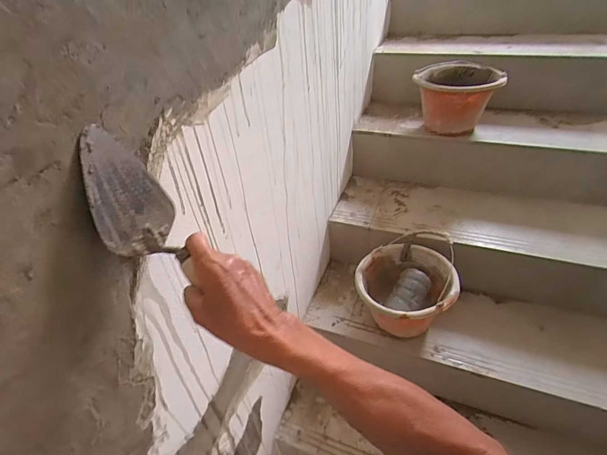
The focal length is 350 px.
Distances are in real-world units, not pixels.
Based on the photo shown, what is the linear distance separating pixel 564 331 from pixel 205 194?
1.046 m

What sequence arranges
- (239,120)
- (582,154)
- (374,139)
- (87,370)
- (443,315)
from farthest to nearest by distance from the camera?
(374,139) → (443,315) → (582,154) → (239,120) → (87,370)

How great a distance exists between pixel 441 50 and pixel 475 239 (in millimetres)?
666

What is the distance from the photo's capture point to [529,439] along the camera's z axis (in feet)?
3.008

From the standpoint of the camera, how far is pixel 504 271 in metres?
1.105

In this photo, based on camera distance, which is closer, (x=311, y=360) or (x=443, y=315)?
(x=311, y=360)

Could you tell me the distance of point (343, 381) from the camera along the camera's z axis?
0.329 meters

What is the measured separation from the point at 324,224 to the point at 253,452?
613 mm

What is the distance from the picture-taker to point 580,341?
0.952 metres

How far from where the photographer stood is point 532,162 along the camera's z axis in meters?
0.938

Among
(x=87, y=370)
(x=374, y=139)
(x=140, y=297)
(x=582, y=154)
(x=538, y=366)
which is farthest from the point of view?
(x=374, y=139)

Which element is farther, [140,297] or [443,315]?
[443,315]

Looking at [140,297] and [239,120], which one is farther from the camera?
[239,120]

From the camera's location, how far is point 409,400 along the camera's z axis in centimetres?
33.4

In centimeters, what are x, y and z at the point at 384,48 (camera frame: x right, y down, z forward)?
(28.5, -63.0, 124.0)

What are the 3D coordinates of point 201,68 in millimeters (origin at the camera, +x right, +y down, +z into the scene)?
(-130, -203, 451)

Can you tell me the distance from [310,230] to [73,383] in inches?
26.29

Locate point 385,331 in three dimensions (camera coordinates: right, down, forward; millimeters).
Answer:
(220, 279, 950)

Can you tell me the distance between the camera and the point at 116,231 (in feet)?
1.134

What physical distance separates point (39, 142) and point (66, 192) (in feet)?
0.157

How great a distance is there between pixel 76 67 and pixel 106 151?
0.073 metres

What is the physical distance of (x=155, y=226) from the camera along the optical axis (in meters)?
0.383

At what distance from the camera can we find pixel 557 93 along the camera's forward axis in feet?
3.441
